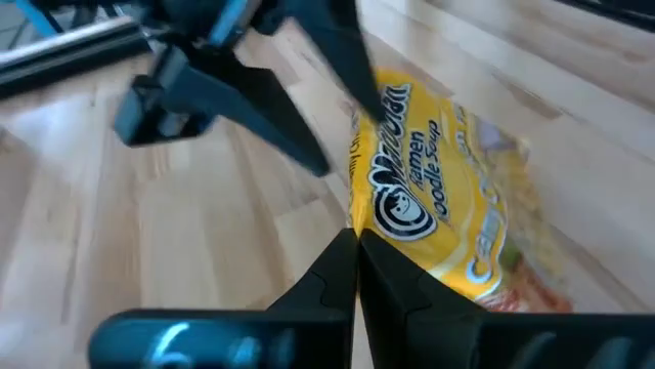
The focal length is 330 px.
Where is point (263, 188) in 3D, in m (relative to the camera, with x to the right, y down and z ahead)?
(-0.048, 0.000, 0.239)

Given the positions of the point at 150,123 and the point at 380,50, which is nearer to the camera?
the point at 150,123

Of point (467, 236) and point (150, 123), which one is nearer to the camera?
point (467, 236)

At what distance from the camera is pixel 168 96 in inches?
5.69

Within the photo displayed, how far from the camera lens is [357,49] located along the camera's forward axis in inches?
4.97

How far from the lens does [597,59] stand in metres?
0.28

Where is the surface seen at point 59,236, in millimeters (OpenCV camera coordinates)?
(-196, 35, 239)

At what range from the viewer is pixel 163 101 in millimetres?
146

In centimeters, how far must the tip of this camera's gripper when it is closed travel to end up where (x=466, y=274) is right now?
4.1

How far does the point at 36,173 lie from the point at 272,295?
0.873 feet

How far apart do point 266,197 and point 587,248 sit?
19.1 centimetres

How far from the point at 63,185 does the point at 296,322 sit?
1.080 feet

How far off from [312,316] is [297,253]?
0.547 feet

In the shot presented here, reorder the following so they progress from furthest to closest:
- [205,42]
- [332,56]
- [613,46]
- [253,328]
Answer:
1. [613,46]
2. [205,42]
3. [332,56]
4. [253,328]

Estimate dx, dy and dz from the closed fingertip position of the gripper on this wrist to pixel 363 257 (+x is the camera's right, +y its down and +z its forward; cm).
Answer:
(-0.1, -0.1, -2.2)

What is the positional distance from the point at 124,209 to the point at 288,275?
14.6cm

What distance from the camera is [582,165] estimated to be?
207 millimetres

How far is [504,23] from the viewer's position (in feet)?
1.11

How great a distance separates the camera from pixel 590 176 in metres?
0.20

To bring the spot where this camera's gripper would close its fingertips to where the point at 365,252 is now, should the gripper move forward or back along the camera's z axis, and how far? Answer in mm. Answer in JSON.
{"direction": "back", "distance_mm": 23}

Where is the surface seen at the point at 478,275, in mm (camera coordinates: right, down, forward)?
(54, 32, 120)

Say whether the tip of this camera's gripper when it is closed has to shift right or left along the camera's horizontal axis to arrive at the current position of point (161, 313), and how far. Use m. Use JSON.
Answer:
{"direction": "left", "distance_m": 0.028}

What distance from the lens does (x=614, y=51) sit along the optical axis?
0.28 m

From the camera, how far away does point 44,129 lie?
0.34 metres

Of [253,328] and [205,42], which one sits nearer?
[253,328]

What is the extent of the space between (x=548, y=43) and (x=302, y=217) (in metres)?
0.28

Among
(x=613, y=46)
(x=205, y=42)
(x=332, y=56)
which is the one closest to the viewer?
(x=332, y=56)
